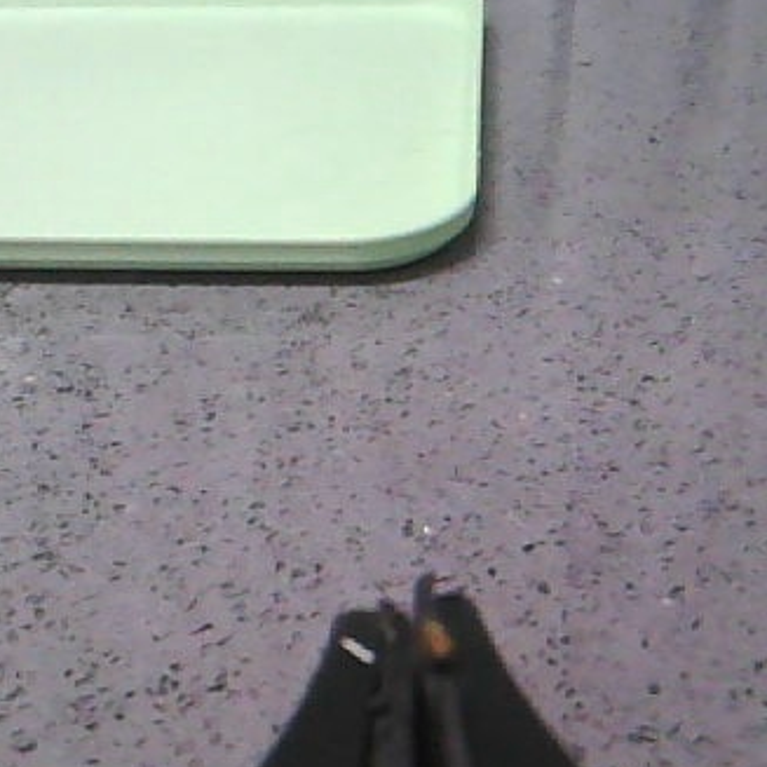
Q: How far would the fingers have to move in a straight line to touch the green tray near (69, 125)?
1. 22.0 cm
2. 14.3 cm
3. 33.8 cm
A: 3
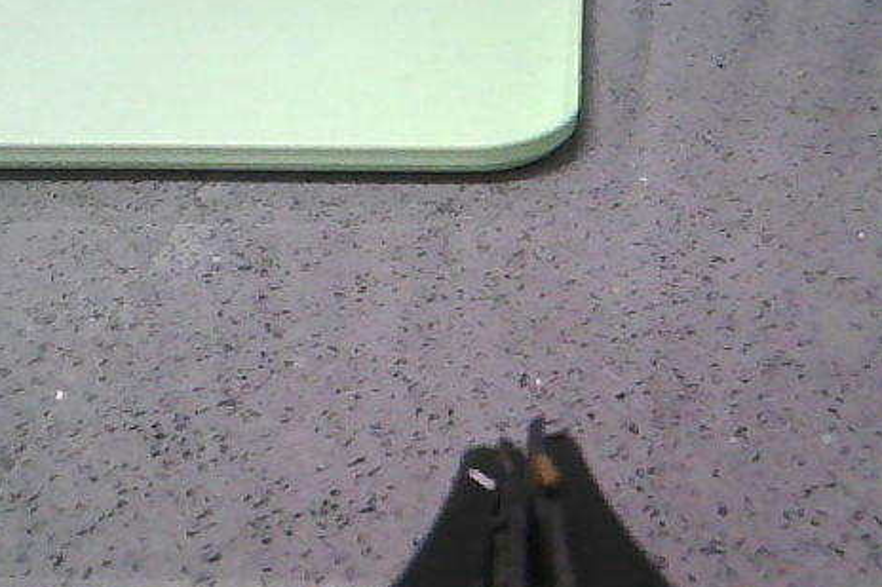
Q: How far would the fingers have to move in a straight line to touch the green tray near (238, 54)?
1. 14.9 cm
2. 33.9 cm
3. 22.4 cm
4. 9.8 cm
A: 2
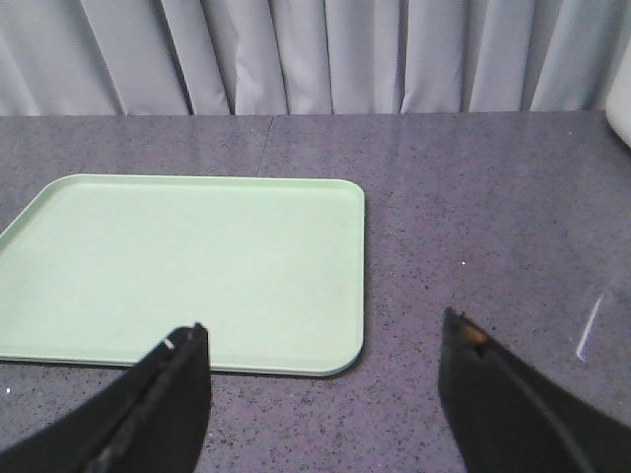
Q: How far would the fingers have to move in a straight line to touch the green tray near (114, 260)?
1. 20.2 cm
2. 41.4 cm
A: 2
